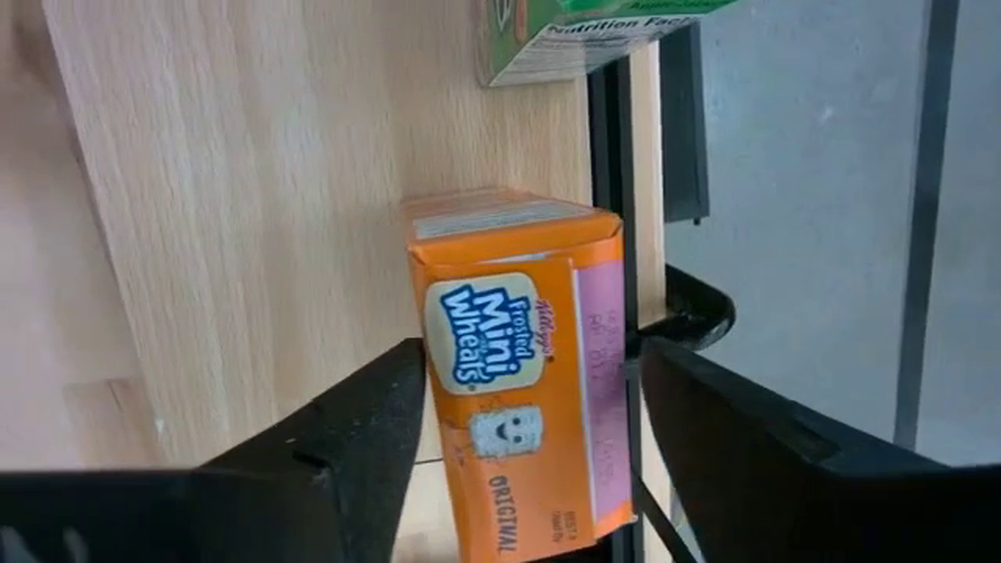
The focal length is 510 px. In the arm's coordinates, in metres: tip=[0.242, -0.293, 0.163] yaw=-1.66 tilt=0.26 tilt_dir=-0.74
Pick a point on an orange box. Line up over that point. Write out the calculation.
Orange box: pixel (524, 360)
Where the gripper would land: (548, 363)
Gap right in the image ≈ -0.006 m
Gap up in the image ≈ 0.003 m
Image right, in the arm's axes = (cos(yaw), sin(yaw)) = (cos(-1.66), sin(-1.66)) = (-0.089, -0.996)
Image up, in the arm's axes = (-sin(yaw), cos(yaw)) = (0.996, -0.089)
Move = gap right × image right + gap up × image up = -0.006 × (-0.089, -0.996) + 0.003 × (0.996, -0.089) = (0.004, 0.006) m
New position = tip + move = (0.242, -0.293) + (0.004, 0.006) = (0.246, -0.287) m
Length of the move = √(0.004² + 0.006²) = 0.007 m
Lined up before the move (within 0.02 m)? 0.007 < 0.02, so yes
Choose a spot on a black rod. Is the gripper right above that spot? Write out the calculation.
Black rod: pixel (615, 141)
Where the gripper would land: (548, 363)
Gap right in the image ≈ 0.068 m
Gap up in the image ≈ 0.062 m
Image right, in the arm's axes = (cos(yaw), sin(yaw)) = (cos(-1.66), sin(-1.66)) = (-0.089, -0.996)
Image up, in the arm's axes = (-sin(yaw), cos(yaw)) = (0.996, -0.089)
Move = gap right × image right + gap up × image up = 0.068 × (-0.089, -0.996) + 0.062 × (0.996, -0.089) = (0.056, -0.073) m
New position = tip + move = (0.242, -0.293) + (0.056, -0.073) = (0.298, -0.366) m
Length of the move = √(0.056² + (-0.073)²) = 0.092 m
Lined up (within 0.02 m)? 0.092 ≥ 0.02, so no
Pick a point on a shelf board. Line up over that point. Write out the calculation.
Shelf board: pixel (235, 186)
Where the gripper would land: (548, 363)
Gap right in the image ≈ -0.097 m
Gap up in the image ≈ 0.040 m
Image right, in the arm's axes = (cos(yaw), sin(yaw)) = (cos(-1.66), sin(-1.66)) = (-0.089, -0.996)
Image up, in the arm's axes = (-sin(yaw), cos(yaw)) = (0.996, -0.089)
Move = gap right × image right + gap up × image up = -0.097 × (-0.089, -0.996) + 0.040 × (0.996, -0.089) = (0.048, 0.093) m
New position = tip + move = (0.242, -0.293) + (0.048, 0.093) = (0.290, -0.200) m
Length of the move = √(0.048² + 0.093²) = 0.105 m
Lined up before the move (within 0.02 m)? 0.105 ≥ 0.02, so no
